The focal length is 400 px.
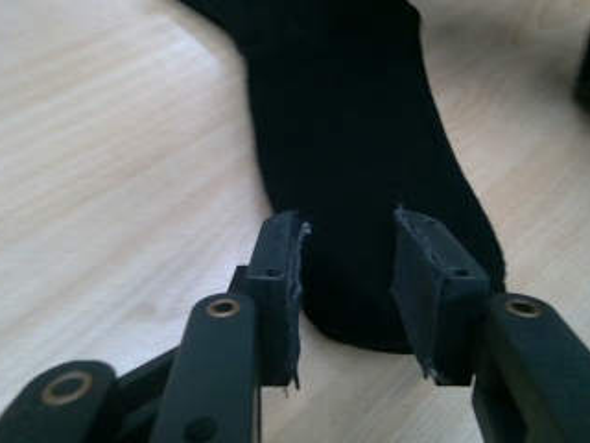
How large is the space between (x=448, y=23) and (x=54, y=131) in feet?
0.703

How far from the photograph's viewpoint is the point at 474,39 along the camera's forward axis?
225mm

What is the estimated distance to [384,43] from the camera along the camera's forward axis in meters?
0.206

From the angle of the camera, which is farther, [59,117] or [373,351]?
[59,117]

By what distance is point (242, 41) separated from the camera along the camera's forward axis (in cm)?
19.6

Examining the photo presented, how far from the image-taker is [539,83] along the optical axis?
21.5 cm

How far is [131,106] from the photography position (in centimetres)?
17.4

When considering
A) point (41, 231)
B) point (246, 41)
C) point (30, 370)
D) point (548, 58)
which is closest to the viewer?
point (30, 370)

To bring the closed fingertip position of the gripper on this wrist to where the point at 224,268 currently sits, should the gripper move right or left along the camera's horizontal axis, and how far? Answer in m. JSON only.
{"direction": "left", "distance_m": 0.039}

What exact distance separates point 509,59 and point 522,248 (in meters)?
0.119

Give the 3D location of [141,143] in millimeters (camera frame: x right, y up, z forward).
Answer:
(-63, 32, 166)

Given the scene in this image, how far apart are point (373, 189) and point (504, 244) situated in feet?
0.197

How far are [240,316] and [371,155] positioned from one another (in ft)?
0.399

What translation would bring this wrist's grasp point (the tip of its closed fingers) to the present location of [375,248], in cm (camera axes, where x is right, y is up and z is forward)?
(1.6, -0.3, 3.2)

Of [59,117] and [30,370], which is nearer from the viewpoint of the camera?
[30,370]

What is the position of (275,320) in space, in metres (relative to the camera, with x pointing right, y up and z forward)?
(-0.004, -0.019, 0.076)

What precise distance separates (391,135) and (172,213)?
0.332 ft

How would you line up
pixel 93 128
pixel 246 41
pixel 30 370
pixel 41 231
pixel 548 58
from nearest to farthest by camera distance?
pixel 30 370 → pixel 41 231 → pixel 93 128 → pixel 246 41 → pixel 548 58

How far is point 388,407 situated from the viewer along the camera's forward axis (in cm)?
13.0

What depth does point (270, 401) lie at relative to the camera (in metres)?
0.127

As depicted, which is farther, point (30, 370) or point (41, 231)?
point (41, 231)

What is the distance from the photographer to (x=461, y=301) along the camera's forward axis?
0.074 meters

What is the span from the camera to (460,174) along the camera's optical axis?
175 mm

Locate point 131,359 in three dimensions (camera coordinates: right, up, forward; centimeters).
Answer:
(-5.2, -4.4, 12.8)

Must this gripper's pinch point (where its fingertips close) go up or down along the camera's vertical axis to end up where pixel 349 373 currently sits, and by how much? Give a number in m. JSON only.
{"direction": "down", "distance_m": 0.045}

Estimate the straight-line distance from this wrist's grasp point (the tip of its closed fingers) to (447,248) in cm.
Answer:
3.4
